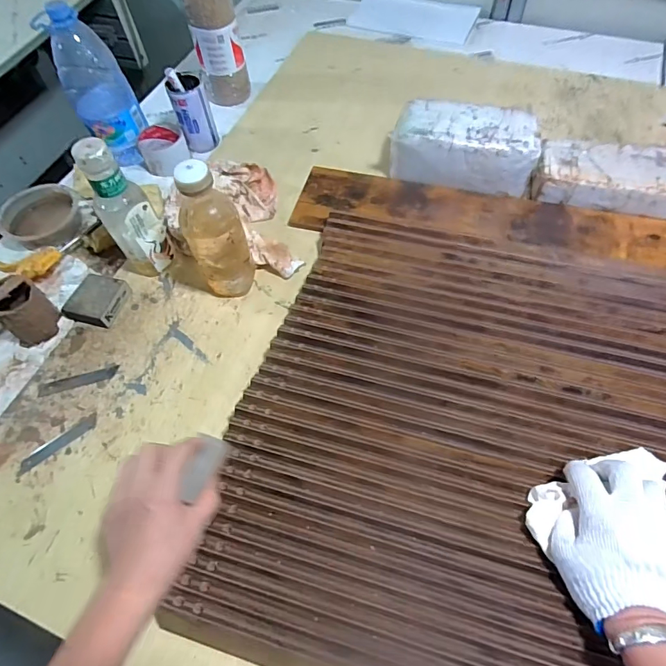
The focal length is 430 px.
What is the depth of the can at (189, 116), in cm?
78.4
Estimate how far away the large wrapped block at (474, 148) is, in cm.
70.0
